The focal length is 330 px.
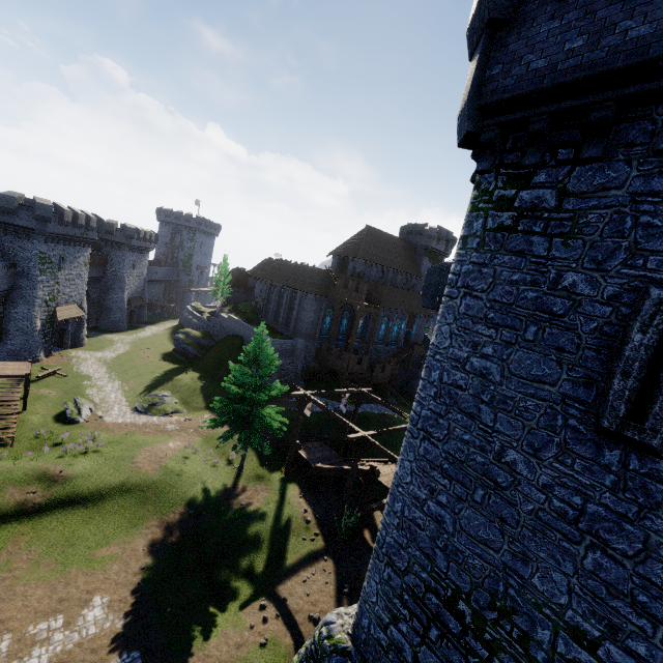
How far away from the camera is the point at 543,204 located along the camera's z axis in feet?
21.5

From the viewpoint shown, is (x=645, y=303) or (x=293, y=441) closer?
(x=645, y=303)

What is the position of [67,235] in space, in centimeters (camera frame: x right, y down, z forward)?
(-3007, -1093, 3781)

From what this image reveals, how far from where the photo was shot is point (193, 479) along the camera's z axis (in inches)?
883

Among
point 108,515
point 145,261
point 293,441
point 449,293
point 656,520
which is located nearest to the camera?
point 656,520

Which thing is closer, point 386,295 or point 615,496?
point 615,496

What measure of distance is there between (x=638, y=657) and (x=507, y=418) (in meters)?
3.82

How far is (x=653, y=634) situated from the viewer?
16.4 feet

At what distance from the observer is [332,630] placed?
9711 mm

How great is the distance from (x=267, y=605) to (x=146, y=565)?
6452mm

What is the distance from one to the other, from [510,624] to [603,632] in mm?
1618

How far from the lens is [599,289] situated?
579 cm

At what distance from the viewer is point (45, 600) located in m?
14.0

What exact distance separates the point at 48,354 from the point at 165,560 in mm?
34543

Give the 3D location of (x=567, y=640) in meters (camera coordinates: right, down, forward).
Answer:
(4.10, 5.37, 5.76)

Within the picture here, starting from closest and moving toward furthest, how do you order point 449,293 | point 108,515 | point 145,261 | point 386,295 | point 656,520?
point 656,520
point 449,293
point 108,515
point 386,295
point 145,261

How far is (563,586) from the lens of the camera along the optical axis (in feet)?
19.2

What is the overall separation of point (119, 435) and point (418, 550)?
88.2 feet

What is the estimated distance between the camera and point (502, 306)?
7.00m

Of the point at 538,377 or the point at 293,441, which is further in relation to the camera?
the point at 293,441

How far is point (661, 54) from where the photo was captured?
499cm

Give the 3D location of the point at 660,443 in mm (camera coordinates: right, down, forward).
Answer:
(4914, 1679, 4953)

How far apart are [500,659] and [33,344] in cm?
4647
